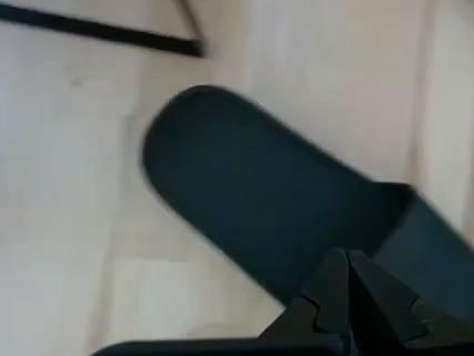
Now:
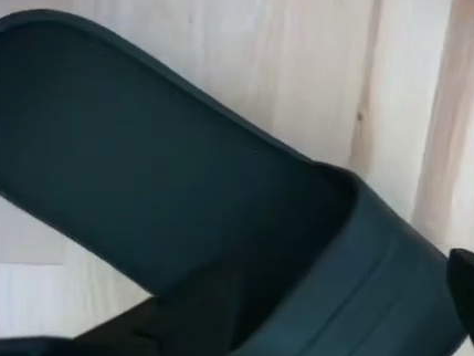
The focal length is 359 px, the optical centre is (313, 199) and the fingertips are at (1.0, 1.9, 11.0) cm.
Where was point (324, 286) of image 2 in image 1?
[390, 266]
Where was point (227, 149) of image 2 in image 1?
[311, 173]
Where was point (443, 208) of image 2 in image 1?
out of view
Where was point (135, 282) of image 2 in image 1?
[246, 272]
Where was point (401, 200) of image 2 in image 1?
[450, 216]
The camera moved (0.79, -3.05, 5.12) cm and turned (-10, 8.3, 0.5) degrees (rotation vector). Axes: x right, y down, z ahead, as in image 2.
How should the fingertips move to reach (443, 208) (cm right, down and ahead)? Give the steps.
Same point in image 1: out of view, so can't triangulate
Depth ~ 21.2 cm
Right of the camera = (x - centre x) * depth / focal length = (443 - 313) * 21.2 / 359 = 7.7 cm
Down from the camera = (y - centre y) * depth / focal length = (208 - 199) * 21.2 / 359 = 0.5 cm
From the fingertips = (right, down, depth) - fingertips = (7.7, 0.5, 21.2) - (1.0, 1.9, 11.0) = (6.7, -1.4, 10.2) cm
Between the fingers? no
